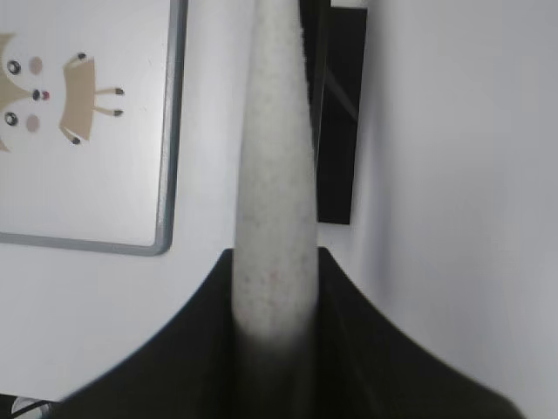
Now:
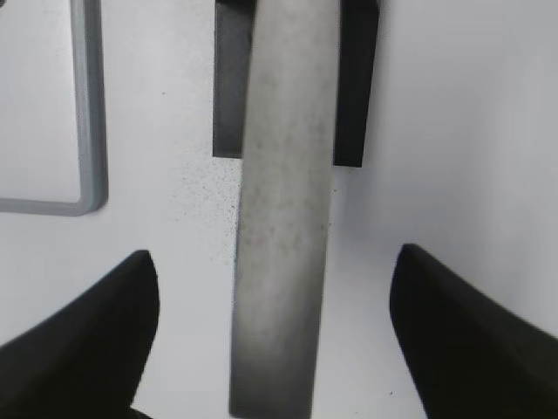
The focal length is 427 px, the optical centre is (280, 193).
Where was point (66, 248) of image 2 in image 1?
[135, 281]
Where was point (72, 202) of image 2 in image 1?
[147, 245]
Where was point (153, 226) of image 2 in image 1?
[199, 265]
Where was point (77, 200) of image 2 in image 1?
[151, 244]
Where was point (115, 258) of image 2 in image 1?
[170, 290]
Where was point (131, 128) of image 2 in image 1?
[190, 194]
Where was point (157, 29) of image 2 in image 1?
[214, 130]
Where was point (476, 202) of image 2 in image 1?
[436, 253]
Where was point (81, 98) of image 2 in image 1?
[160, 173]
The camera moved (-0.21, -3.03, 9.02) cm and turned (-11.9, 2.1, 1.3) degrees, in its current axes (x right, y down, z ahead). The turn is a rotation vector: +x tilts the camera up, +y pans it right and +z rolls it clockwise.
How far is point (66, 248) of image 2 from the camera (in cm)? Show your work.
Same point in image 1: (135, 281)
Lens distortion: small
With the camera's turn undone = (135, 281) rotated by (11.9, -2.1, -1.3) degrees = (122, 195)
Shift in x = 122 − 66 = 56 px
Pixels from centre = 122 − 280 = -158 px
Depth = (focal length × move right − pixels from centre × move ahead) ÷ shift = (427 × (-0.21) − (-158) × 9.02) ÷ 56 = (-89.67 − (-1425.16)) ÷ 56 = 1335.49 ÷ 56 = 23.8 cm
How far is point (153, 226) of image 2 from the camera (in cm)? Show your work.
Same point in image 1: (199, 265)
Lens distortion: small
With the camera's turn undone = (199, 265) rotated by (11.9, -2.1, -1.3) degrees = (184, 178)
Shift in y = 178 − 226 = -48 px
Pixels from centre = 178 − 193 = -15 px
Depth = (focal length × move down − pixels from centre × move ahead) ÷ shift = (427 × (-3.03) − (-15) × 9.02) ÷ (-48) = (-1293.81 − (-135.3)) ÷ (-48) = -1158.51 ÷ (-48) = 24.1 cm
